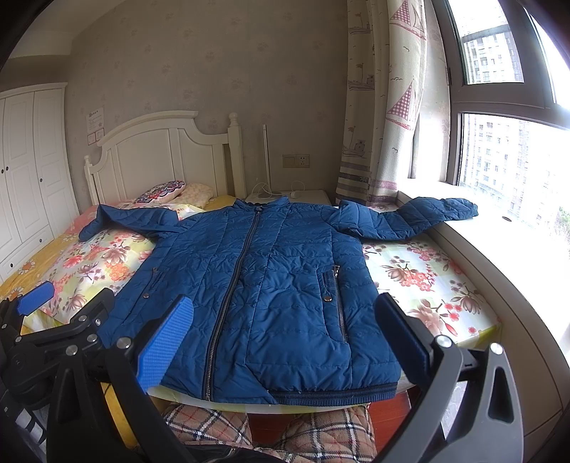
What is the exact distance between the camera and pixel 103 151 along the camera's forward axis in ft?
4.33

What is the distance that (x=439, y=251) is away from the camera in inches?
18.58

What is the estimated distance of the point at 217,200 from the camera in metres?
1.37

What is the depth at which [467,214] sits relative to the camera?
1.521ft

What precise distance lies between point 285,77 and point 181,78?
0.74 meters

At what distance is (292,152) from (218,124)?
21.14 inches

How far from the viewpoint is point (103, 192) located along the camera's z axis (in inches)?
58.65

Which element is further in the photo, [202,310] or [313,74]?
[313,74]

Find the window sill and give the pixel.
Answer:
[499,228]

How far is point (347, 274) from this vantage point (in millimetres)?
401

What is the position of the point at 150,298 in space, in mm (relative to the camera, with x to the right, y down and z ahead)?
(-258, 124, 354)

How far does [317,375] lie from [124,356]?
0.23 meters

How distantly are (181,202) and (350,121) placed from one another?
1046 millimetres

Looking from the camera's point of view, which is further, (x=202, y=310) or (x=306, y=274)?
(x=306, y=274)

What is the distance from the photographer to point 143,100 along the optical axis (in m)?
1.19

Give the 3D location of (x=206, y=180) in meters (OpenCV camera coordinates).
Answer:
(-0.543, -0.376, 1.439)

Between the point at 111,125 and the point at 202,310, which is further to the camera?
the point at 111,125

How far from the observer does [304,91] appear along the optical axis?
3.897 ft
